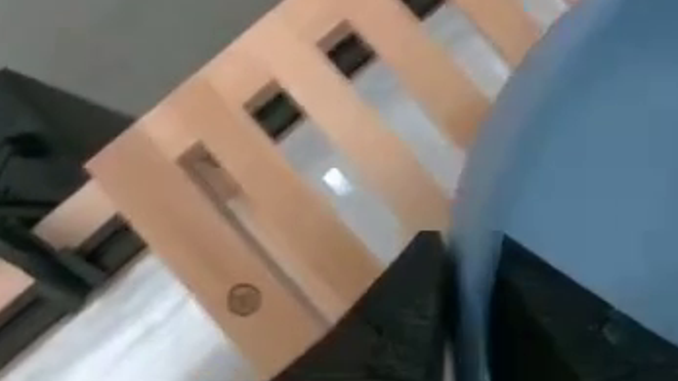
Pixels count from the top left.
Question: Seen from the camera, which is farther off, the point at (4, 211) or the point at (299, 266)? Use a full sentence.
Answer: Comparing the point at (4, 211) with the point at (299, 266), the object at greater depth is the point at (4, 211).

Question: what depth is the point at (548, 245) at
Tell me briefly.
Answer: The point at (548, 245) is at a depth of 0.116 m.

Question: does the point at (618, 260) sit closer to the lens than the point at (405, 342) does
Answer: no

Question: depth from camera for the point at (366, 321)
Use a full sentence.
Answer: In this image, the depth of the point at (366, 321) is roughly 0.073 m.

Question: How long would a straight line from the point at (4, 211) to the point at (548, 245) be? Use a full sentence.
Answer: Going straight from the point at (4, 211) to the point at (548, 245) covers 0.319 m.

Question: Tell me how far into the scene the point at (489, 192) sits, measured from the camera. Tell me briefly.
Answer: The scene depth at the point at (489, 192) is 0.088 m.

